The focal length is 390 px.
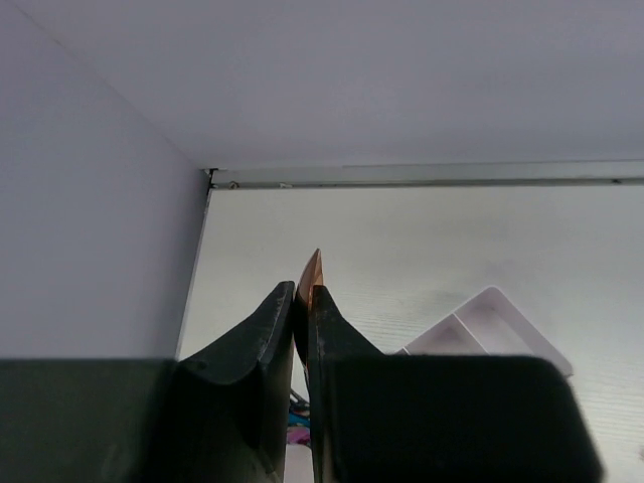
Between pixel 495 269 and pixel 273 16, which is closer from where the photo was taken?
pixel 273 16

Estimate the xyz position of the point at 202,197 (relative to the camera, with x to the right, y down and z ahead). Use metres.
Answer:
(-0.167, -0.072, 0.570)

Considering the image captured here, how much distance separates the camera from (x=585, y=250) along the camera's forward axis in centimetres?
39.6

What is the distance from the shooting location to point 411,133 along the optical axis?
42.5 cm

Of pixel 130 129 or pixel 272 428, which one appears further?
pixel 130 129

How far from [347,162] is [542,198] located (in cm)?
22.7

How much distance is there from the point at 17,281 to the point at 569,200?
538 millimetres

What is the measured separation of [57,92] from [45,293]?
188mm

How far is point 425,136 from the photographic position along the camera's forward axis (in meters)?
0.426

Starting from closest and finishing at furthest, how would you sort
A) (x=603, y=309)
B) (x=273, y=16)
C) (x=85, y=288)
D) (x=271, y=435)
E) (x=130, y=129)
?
(x=271, y=435)
(x=273, y=16)
(x=603, y=309)
(x=85, y=288)
(x=130, y=129)

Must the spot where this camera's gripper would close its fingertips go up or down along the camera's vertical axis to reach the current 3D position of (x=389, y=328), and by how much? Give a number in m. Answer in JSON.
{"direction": "down", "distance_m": 0.071}

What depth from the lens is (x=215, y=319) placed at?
0.484 m

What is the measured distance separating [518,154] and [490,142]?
1.63 inches

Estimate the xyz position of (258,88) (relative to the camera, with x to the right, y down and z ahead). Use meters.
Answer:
(-0.059, -0.156, 0.384)

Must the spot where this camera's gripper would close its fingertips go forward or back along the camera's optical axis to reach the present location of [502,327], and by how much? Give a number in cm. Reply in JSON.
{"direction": "forward", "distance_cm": 19.0}

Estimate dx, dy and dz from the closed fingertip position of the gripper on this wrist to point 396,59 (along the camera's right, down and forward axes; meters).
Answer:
(0.072, -0.174, 0.178)

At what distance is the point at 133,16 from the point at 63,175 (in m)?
0.162

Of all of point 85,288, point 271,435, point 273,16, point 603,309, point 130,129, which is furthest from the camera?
point 130,129

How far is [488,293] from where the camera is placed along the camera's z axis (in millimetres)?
342

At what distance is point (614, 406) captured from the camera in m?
0.349

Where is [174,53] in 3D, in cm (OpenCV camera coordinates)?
(-12.9, -17.4, 35.1)

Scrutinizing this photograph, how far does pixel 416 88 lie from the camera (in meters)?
0.358

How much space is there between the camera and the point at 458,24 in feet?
0.943

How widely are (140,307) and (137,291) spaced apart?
2.1cm

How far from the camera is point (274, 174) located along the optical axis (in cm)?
53.3

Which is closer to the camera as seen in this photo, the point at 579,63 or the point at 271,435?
the point at 271,435

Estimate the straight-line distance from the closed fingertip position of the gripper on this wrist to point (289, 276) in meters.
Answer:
0.328
